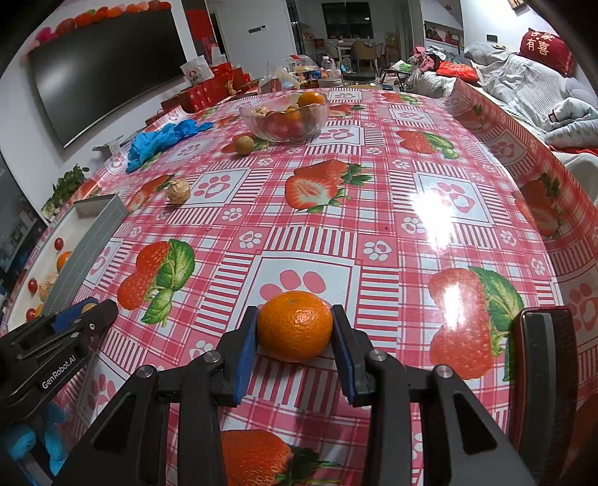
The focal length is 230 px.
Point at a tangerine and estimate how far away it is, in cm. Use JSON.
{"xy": [295, 326], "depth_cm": 9.6}
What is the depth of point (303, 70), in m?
0.87
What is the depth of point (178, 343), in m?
0.13
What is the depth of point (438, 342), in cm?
10.5
